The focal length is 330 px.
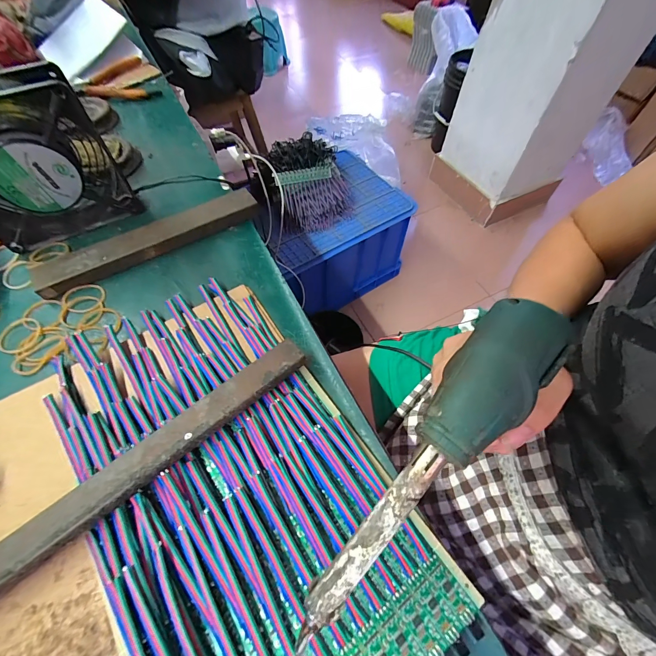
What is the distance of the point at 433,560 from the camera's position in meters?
0.19

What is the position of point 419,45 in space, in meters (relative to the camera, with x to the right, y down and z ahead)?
(0.587, -1.805, 2.080)

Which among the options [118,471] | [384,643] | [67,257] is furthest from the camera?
[67,257]

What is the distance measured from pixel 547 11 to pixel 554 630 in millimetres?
1466

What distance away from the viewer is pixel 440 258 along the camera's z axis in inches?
55.21

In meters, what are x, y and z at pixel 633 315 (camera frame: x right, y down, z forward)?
(0.175, -0.007, 0.186)

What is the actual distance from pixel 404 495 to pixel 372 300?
43.30 inches

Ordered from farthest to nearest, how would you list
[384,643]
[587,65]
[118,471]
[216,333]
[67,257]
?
[587,65]
[67,257]
[216,333]
[118,471]
[384,643]

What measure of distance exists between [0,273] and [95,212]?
0.323ft

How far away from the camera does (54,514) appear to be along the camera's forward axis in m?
0.18

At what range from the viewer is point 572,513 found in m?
0.26

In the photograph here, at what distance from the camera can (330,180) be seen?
95.9 cm

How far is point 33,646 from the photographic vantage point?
0.17 metres

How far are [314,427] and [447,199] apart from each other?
1570mm

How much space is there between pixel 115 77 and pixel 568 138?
151.0 centimetres

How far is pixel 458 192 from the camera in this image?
1429mm

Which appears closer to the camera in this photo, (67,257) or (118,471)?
(118,471)

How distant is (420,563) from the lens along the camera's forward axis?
18.7 centimetres

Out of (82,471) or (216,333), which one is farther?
(216,333)

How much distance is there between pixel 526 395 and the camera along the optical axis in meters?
0.14

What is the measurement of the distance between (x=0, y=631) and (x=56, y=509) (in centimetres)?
6.3

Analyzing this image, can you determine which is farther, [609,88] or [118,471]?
[609,88]

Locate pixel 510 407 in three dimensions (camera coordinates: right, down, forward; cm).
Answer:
(8.1, 3.5, 14.4)
